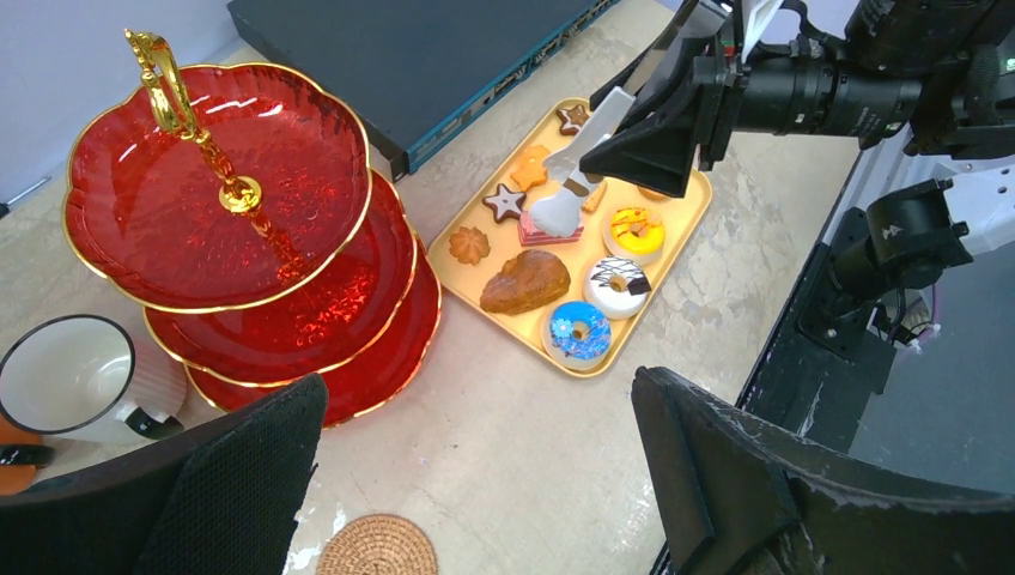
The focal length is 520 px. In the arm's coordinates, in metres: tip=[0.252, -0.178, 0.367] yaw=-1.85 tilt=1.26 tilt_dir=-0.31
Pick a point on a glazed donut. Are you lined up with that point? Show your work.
Glazed donut: at (576, 330)
Where the gripper would land, going straight down: (462, 478)
Offset right in the image ≈ 0.106 m
Offset up in the image ≈ 0.141 m
Image right, in the arm's axes = (cos(yaw), sin(yaw)) = (cos(-1.85), sin(-1.85)) = (-0.276, -0.961)
Image up, in the arm's axes = (-sin(yaw), cos(yaw)) = (0.961, -0.276)
Move = offset right × image right + offset up × image up = 0.106 × (-0.276, -0.961) + 0.141 × (0.961, -0.276) = (0.106, -0.141) m
New position = tip + move = (0.252, -0.178) + (0.106, -0.141) = (0.358, -0.319) m
Distance to move = √(0.106² + (-0.141)²) = 0.176 m
Lined up (within 0.02 m)? 0.176 ≥ 0.02, so no
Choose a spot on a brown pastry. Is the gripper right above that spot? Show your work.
Brown pastry: at (530, 282)
Where the gripper would land, going straight down: (462, 478)
Offset right in the image ≈ 0.059 m
Offset up in the image ≈ 0.186 m
Image right, in the arm's axes = (cos(yaw), sin(yaw)) = (cos(-1.85), sin(-1.85)) = (-0.276, -0.961)
Image up, in the arm's axes = (-sin(yaw), cos(yaw)) = (0.961, -0.276)
Move = offset right × image right + offset up × image up = 0.059 × (-0.276, -0.961) + 0.186 × (0.961, -0.276) = (0.162, -0.108) m
New position = tip + move = (0.252, -0.178) + (0.162, -0.108) = (0.414, -0.286) m
Distance to move = √(0.162² + (-0.108)²) = 0.195 m
Lined up (within 0.02 m)? 0.195 ≥ 0.02, so no
